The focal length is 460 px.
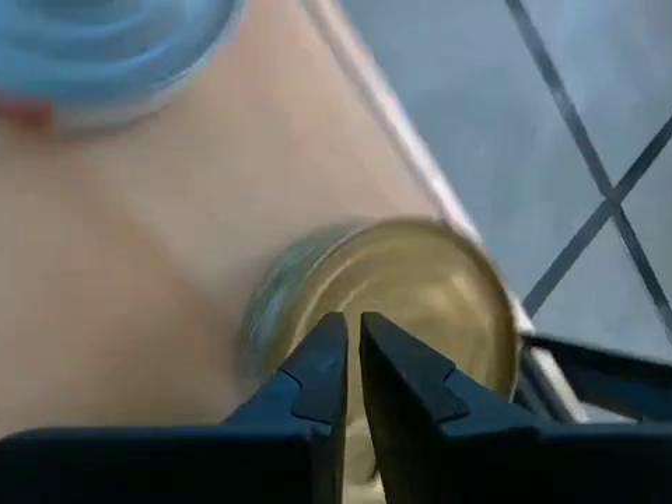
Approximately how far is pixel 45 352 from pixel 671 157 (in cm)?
215.0

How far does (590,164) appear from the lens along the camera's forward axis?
1534mm

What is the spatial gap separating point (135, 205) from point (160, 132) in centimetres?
2.3

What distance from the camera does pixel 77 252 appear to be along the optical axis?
0.125 m

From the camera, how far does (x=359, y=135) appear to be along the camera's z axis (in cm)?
16.6

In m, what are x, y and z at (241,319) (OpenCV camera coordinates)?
(-0.031, 0.022, 0.149)

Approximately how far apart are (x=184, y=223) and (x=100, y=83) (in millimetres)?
50

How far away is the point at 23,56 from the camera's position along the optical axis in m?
0.094

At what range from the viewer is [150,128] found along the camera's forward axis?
0.133 metres

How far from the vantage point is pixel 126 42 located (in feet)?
0.325

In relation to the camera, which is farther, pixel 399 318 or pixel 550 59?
pixel 550 59

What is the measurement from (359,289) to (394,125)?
0.072 meters

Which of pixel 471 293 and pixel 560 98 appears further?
pixel 560 98

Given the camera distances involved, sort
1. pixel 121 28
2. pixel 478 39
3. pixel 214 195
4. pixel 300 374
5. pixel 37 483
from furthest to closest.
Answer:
pixel 478 39 > pixel 214 195 > pixel 121 28 > pixel 300 374 > pixel 37 483

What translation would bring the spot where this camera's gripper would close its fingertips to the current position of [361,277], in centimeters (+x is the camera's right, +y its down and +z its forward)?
(0.3, -1.1, 2.8)

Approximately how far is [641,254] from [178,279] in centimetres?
190.6

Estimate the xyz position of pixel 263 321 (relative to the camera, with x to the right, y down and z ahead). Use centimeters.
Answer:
(-2.3, 2.2, 14.1)

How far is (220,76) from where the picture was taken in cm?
14.2

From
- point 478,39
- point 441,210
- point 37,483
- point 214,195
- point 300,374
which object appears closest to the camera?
point 37,483

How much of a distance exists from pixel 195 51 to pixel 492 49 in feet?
4.519

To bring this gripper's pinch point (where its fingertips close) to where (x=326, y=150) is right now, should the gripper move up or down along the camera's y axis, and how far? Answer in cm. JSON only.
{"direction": "up", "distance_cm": 5.4}

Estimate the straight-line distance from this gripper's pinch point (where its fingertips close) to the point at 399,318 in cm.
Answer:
3.8

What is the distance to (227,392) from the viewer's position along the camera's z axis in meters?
0.147

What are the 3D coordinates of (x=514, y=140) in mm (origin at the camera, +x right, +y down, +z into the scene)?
(513, -321, 1336)

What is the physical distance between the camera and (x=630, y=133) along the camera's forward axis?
5.497 ft

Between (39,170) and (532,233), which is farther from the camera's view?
(532,233)

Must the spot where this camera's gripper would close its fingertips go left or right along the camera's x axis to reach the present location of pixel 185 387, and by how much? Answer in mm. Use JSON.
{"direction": "left", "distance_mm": 53}
